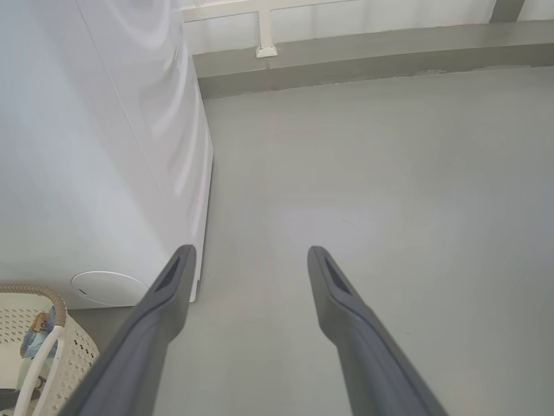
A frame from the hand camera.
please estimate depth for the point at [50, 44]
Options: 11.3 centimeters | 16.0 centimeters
16.0 centimeters
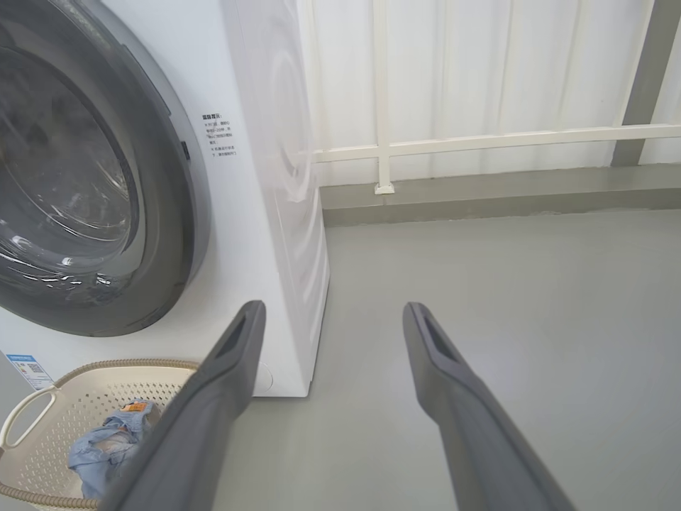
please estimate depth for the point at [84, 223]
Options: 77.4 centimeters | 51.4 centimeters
51.4 centimeters
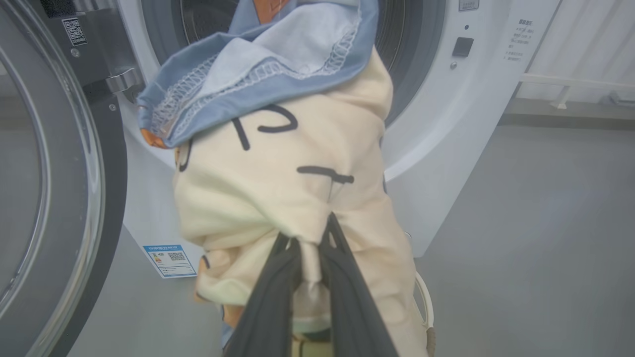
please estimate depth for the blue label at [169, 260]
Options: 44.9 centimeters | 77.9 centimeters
44.9 centimeters
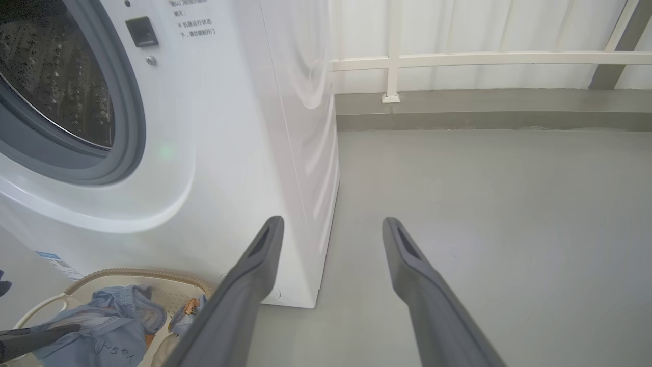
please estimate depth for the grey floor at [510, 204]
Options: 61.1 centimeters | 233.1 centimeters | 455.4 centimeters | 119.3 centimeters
61.1 centimeters
